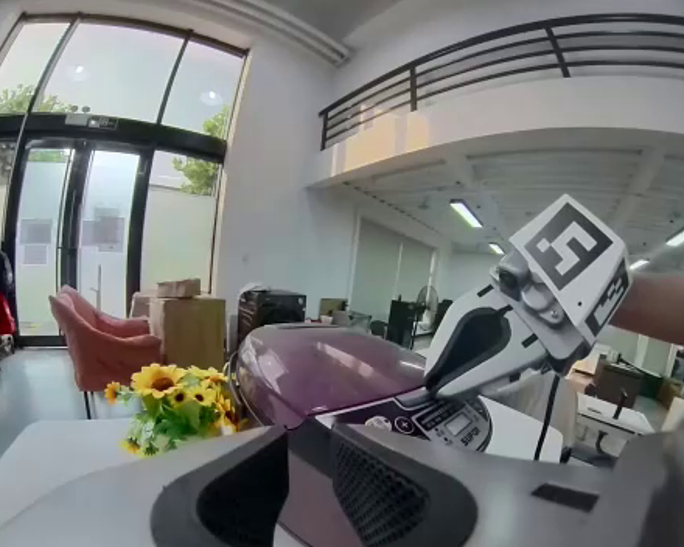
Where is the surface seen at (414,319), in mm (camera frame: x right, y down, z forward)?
(1521, 926, 4788)

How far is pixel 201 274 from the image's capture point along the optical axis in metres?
2.737

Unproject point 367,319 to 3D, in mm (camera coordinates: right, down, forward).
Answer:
(447, 775, 3958)

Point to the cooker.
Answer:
(314, 362)

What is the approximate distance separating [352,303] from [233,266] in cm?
236.3

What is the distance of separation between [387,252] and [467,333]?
503.8 centimetres

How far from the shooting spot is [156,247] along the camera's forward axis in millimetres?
2344

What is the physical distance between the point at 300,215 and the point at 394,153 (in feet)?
5.368

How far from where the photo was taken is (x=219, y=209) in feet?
8.981

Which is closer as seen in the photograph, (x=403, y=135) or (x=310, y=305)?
(x=403, y=135)

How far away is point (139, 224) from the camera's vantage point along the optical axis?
2170mm

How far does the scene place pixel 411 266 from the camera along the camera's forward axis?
19.207ft

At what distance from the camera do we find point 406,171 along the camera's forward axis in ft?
10.541

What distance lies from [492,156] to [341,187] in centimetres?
232.5

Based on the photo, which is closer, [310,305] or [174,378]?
[174,378]

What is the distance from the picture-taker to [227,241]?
2.752 meters

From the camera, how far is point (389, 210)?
495.6cm

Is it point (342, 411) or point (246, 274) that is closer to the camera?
point (342, 411)
